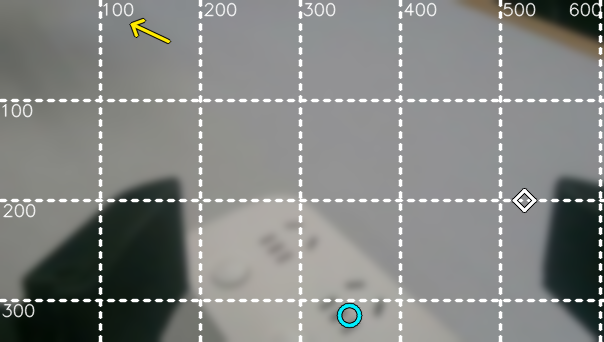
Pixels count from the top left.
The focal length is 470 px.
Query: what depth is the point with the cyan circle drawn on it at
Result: 0.178m
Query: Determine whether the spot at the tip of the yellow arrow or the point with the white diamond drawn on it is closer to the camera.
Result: the point with the white diamond drawn on it
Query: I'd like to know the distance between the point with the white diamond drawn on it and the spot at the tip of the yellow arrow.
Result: 0.383m
